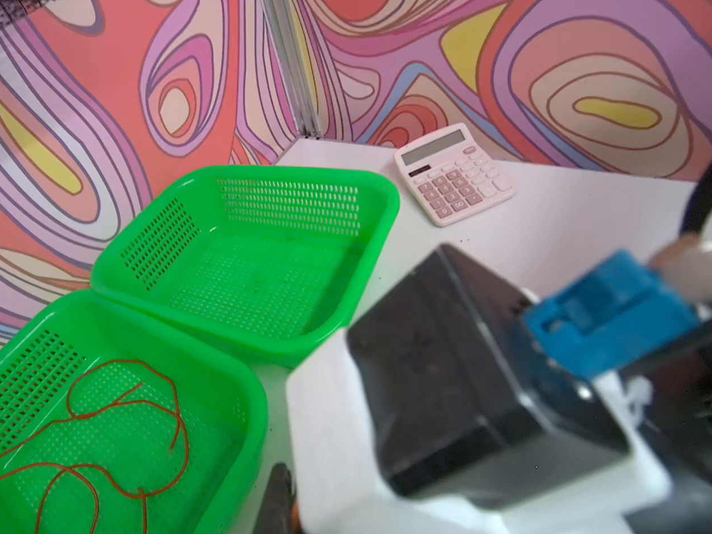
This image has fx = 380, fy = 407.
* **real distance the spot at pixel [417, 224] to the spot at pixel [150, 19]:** 18 inches
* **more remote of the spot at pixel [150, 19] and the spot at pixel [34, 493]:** the spot at pixel [150, 19]
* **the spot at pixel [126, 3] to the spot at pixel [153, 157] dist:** 8 inches
